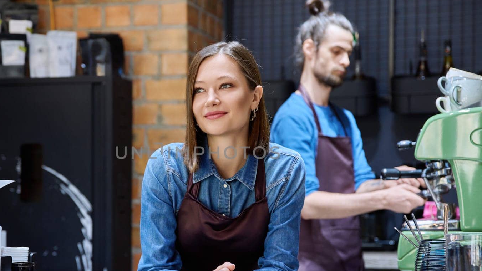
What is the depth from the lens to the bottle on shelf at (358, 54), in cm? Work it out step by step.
Opposite edges: (357, 31), (357, 78)
Physical size across the line of sight ~ 19.9 cm
Size in the image = 78 - 31 = 47 px
Focal length ~ 1150 px
Depth = focal length * physical size / size in the image = 1150 * 19.9 / 47 = 486.9 cm
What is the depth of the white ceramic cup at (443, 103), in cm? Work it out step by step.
Opposite edges: (443, 96), (443, 113)
Physical size across the line of sight ~ 4.1 cm
Size in the image = 113 - 96 = 17 px
Depth = focal length * physical size / size in the image = 1150 * 4.1 / 17 = 277.4 cm
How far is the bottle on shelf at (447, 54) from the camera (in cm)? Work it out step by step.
Opposite edges: (447, 39), (445, 74)
Physical size across the line of sight ~ 14.3 cm
Size in the image = sqrt((447 - 445)**2 + (74 - 39)**2) = 35 px
Depth = focal length * physical size / size in the image = 1150 * 14.3 / 35 = 469.9 cm
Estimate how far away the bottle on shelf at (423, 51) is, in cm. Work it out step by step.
Opposite edges: (422, 29), (422, 79)
Physical size across the line of sight ~ 20.6 cm
Size in the image = 79 - 29 = 50 px
Depth = focal length * physical size / size in the image = 1150 * 20.6 / 50 = 473.8 cm
